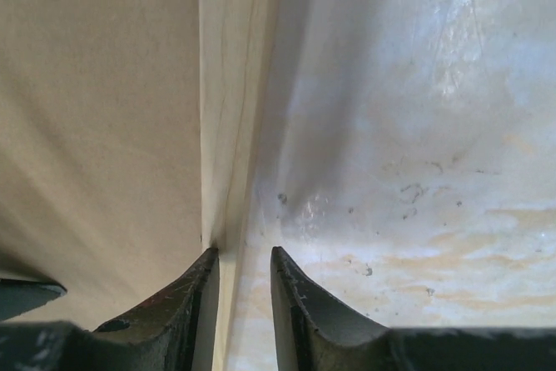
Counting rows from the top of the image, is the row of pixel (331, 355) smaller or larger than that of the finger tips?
larger

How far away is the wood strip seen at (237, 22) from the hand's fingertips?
8.8 centimeters

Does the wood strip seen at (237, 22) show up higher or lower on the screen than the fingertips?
higher

